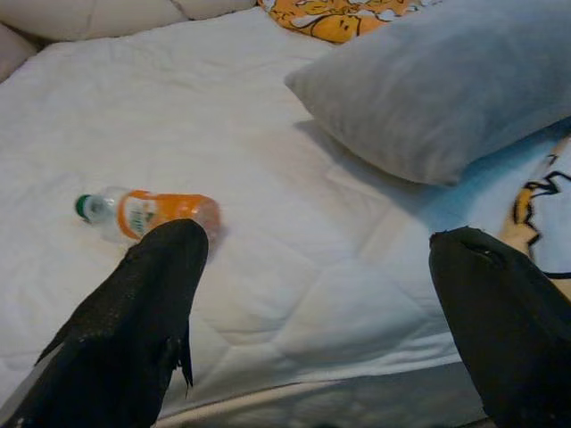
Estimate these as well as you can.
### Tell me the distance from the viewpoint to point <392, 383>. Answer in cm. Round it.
37 cm

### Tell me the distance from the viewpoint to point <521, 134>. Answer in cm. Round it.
38 cm

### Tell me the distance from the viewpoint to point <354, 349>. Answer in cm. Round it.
34 cm

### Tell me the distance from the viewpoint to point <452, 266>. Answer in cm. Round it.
9 cm

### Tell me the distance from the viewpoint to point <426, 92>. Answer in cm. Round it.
32 cm

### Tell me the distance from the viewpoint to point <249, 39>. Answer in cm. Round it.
92 cm

